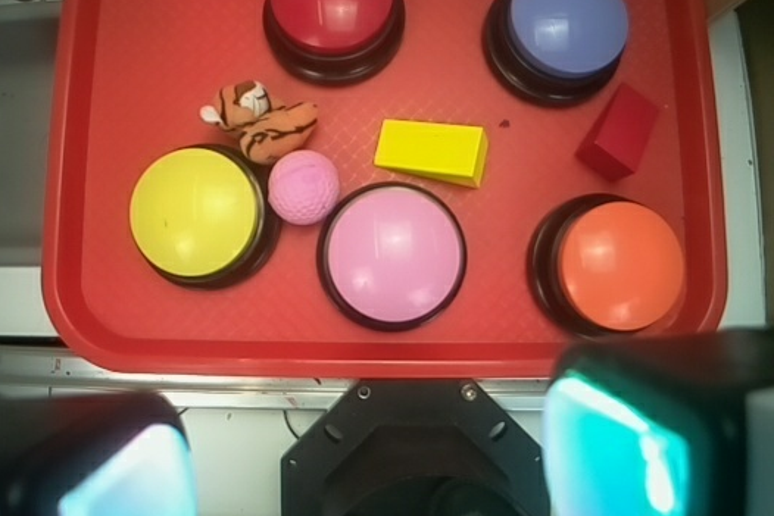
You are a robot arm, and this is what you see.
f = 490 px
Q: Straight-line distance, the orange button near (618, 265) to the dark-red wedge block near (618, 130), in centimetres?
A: ~8.4 cm
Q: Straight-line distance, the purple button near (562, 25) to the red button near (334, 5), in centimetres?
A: ~13.1 cm
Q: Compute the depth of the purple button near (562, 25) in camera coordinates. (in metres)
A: ~0.271 m
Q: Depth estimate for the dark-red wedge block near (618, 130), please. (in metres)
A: ~0.284 m
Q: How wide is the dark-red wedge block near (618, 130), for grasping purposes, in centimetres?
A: ~3.3 cm
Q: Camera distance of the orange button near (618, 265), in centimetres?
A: ~26.1 cm
